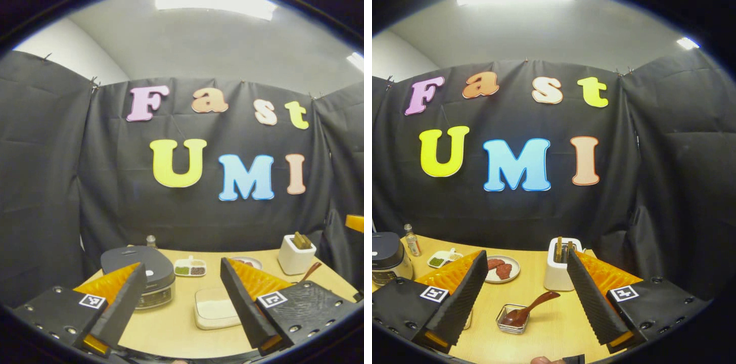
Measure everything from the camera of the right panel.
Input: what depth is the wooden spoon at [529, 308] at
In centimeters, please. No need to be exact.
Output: 28 cm
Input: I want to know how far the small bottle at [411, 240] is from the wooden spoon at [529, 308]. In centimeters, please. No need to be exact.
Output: 66 cm
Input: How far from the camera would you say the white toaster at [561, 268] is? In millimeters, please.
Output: 454 mm
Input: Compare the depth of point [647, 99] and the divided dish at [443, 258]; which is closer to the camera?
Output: the divided dish at [443, 258]
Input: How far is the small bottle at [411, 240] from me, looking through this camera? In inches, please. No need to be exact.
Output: 20 in
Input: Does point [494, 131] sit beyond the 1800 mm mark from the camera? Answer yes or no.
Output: no
